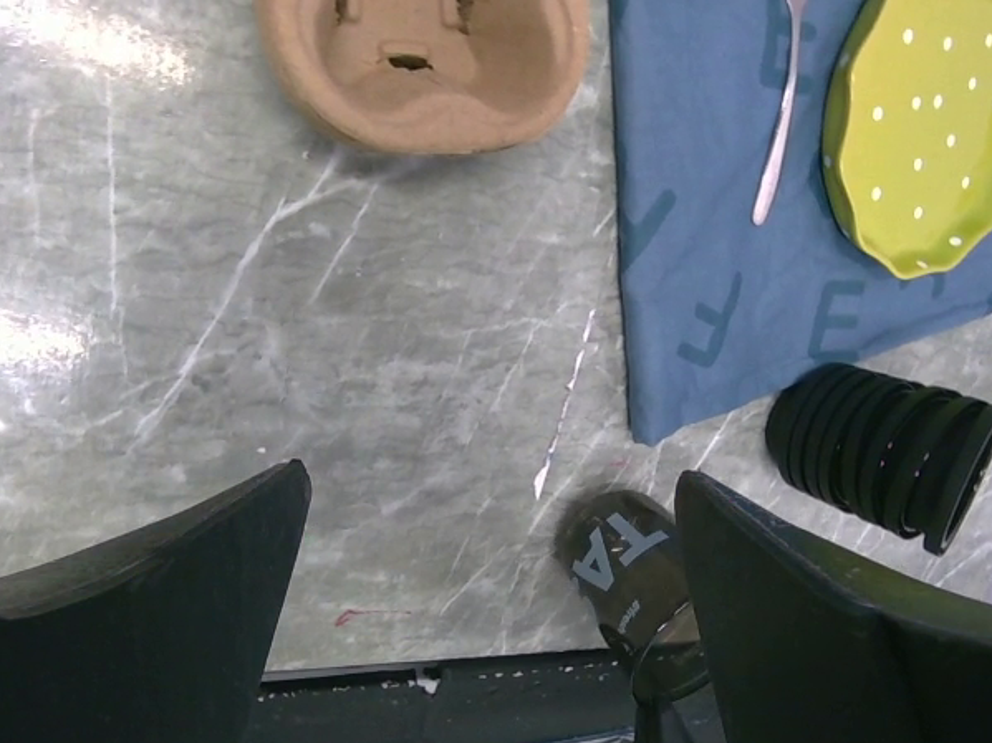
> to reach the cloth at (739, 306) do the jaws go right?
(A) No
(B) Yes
B
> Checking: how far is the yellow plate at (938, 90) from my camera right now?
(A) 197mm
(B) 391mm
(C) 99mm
B
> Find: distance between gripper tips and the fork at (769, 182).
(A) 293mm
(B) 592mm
A
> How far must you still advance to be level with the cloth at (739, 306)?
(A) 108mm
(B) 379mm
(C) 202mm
C
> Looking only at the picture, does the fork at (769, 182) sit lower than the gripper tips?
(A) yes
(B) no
B
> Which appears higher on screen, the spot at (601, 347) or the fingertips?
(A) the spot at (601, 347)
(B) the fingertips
A
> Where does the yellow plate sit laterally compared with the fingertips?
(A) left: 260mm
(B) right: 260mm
B
